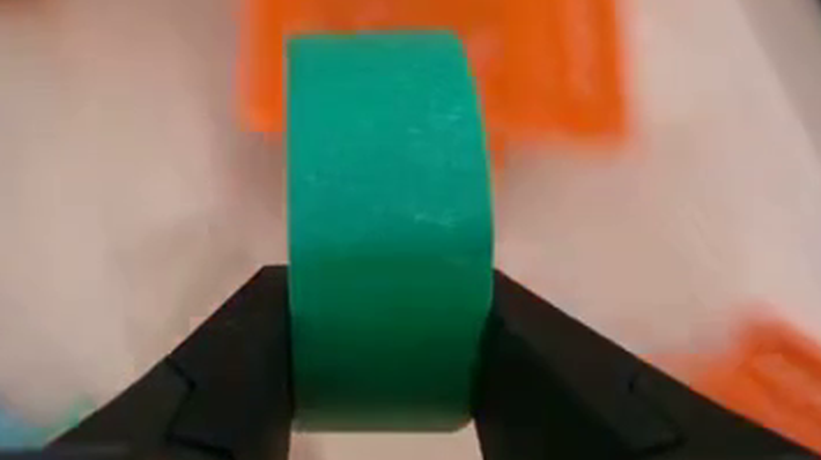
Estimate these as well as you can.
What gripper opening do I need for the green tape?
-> 2.5 cm
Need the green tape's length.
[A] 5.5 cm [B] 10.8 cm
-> [A] 5.5 cm
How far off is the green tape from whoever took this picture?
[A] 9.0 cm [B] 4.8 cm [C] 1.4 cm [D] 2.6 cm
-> [A] 9.0 cm
